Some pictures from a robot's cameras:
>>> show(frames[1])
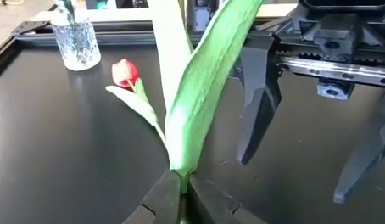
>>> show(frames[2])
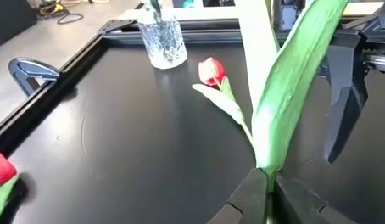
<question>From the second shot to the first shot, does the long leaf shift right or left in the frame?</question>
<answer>left</answer>
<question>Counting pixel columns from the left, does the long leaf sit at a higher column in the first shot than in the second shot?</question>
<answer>no</answer>
